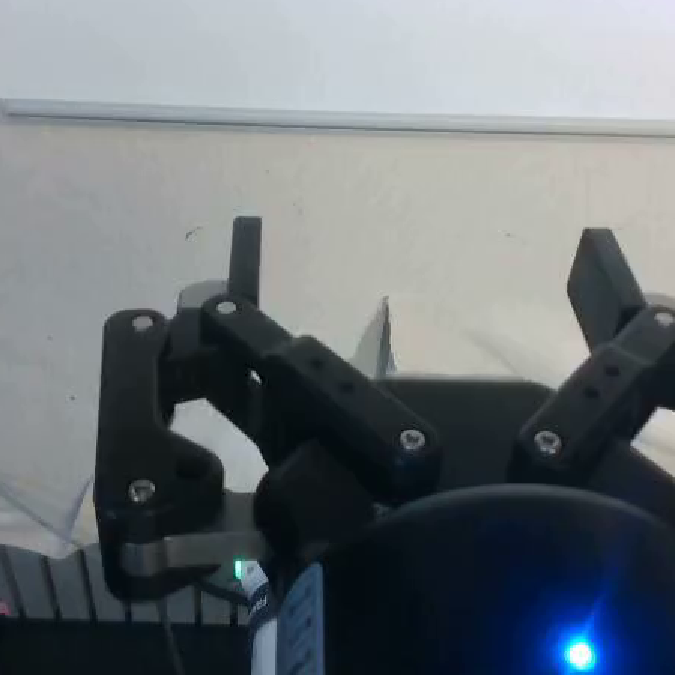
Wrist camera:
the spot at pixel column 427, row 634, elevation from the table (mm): 455
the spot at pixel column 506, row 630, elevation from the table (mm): 455
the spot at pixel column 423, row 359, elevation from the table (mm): 31
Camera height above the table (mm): 504
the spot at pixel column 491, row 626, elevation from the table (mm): 455
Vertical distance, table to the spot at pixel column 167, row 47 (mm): 0
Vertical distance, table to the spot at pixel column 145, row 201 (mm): 0
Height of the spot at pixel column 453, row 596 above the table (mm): 451
